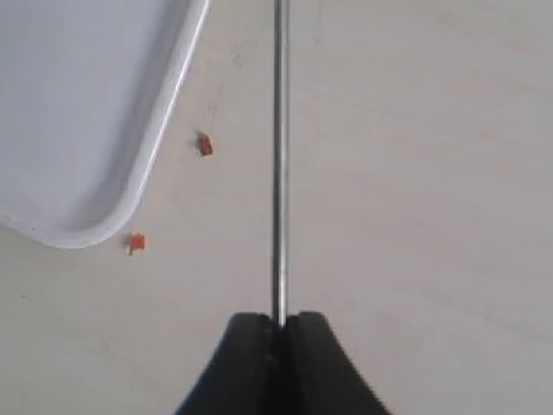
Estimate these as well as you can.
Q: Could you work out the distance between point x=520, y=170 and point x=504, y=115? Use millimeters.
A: roughly 19 mm
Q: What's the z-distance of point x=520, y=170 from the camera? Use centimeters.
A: roughly 24.0 cm
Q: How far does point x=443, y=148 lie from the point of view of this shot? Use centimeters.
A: roughly 24.6 cm
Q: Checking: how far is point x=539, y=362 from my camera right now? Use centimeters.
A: roughly 24.3 cm
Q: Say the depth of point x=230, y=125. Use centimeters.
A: roughly 26.5 cm
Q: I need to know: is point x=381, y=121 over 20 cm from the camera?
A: yes
